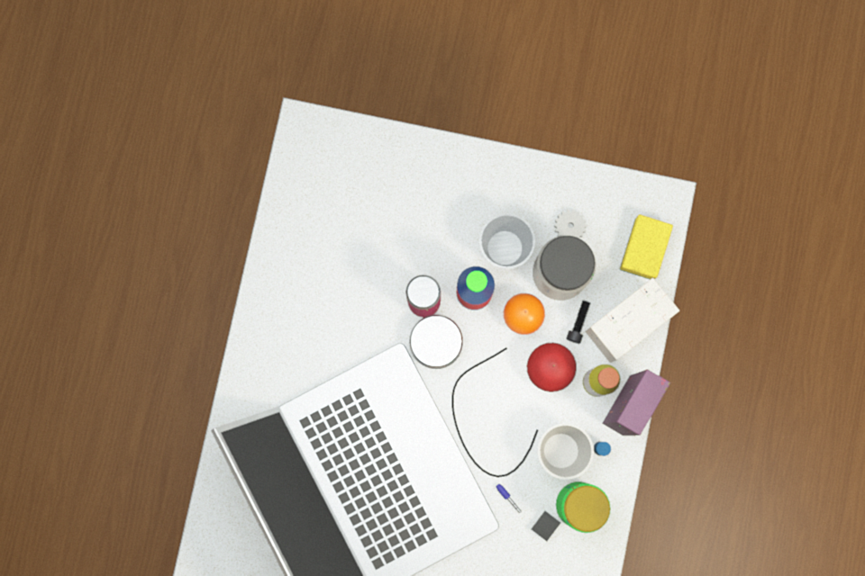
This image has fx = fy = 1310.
By my estimate, the sponge at (x=646, y=247) is 2.07 m from the camera.
The bottle at (x=475, y=288) lies at roughly 1.95 m from the camera.
From where the picture was taken, the cup at (x=565, y=451) is about 2.07 m away.
